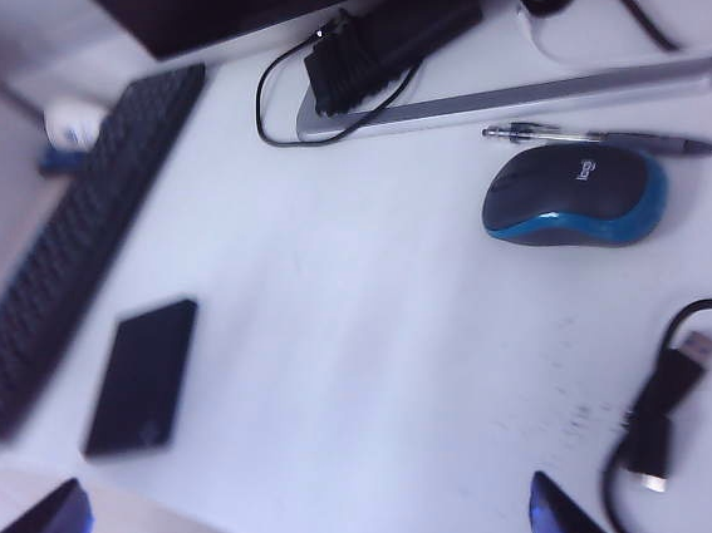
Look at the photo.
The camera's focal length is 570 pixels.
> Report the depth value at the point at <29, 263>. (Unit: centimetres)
Roughly 61.4 centimetres
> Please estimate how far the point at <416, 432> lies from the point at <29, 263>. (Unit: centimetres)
Roughly 49.3 centimetres
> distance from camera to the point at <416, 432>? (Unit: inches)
Roughly 12.3 inches
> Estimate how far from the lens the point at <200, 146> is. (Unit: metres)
Roughly 0.593 metres
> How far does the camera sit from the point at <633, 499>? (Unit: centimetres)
Roughly 24.4 centimetres
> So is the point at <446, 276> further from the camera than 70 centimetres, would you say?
No
